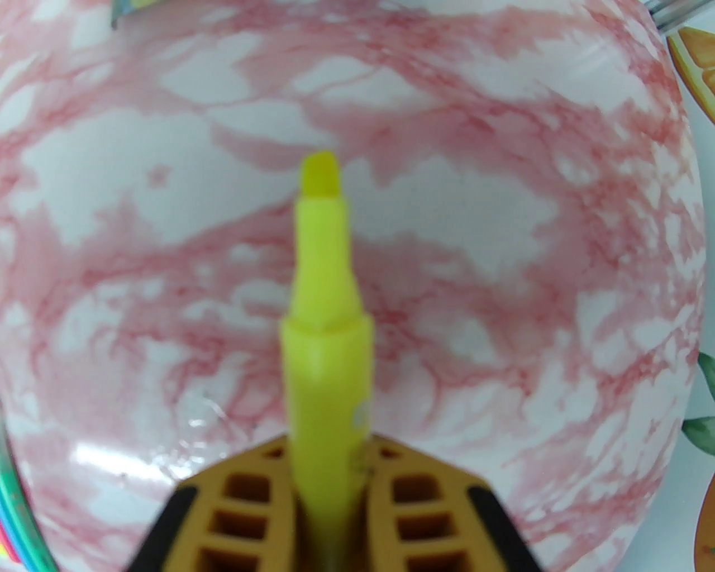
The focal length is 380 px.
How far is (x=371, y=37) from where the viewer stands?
13.8 centimetres

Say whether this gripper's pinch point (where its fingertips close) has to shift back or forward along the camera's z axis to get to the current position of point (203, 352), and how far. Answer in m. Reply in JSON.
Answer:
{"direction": "forward", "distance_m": 0.038}

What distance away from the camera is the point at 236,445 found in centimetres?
12.9

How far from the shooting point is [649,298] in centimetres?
16.2

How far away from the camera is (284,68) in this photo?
13.3cm

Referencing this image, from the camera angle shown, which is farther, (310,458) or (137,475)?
(137,475)

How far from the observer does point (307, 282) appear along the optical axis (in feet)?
0.183

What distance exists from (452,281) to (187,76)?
13.5 cm

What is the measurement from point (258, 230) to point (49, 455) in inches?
5.88

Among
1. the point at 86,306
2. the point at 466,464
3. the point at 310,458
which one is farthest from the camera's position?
the point at 466,464

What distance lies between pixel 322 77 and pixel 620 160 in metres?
0.174

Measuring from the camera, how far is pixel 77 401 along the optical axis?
0.120 m

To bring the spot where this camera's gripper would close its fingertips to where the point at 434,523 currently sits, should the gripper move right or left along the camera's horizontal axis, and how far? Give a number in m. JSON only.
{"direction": "right", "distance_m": 0.017}

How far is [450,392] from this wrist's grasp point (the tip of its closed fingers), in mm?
68

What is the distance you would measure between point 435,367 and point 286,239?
0.248 feet

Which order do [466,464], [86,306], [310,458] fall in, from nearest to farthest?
[310,458]
[86,306]
[466,464]

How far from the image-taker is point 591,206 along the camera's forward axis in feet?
0.503

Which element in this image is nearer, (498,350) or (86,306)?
(86,306)

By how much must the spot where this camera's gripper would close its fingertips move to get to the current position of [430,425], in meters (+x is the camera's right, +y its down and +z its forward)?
(0.037, 0.015, 0.050)

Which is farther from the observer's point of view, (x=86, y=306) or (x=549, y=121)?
(x=549, y=121)

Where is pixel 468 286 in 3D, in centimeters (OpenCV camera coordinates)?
(5.3, 0.6, 14.2)

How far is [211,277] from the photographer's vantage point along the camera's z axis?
0.129 metres

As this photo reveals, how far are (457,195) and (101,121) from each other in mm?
151

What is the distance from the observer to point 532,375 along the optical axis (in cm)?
14.7

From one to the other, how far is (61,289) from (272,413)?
99 millimetres

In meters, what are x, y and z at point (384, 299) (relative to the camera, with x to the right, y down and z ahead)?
(0.018, 0.011, 0.137)

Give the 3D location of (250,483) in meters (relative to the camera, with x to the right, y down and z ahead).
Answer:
(-0.018, 0.046, 0.069)
